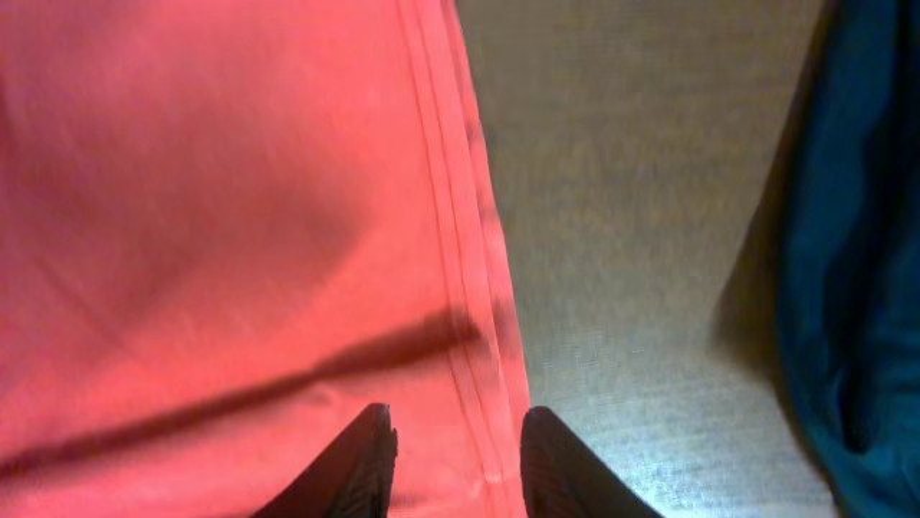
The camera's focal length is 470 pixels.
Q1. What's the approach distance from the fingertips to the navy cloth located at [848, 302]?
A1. 2.9 inches

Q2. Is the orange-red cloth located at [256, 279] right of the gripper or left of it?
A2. left

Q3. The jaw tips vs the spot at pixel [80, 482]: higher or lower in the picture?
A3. higher

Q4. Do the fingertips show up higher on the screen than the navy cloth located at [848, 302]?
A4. no

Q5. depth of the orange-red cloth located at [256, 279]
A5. 6.6 inches

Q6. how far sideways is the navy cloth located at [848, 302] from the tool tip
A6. 5.6 inches to the right

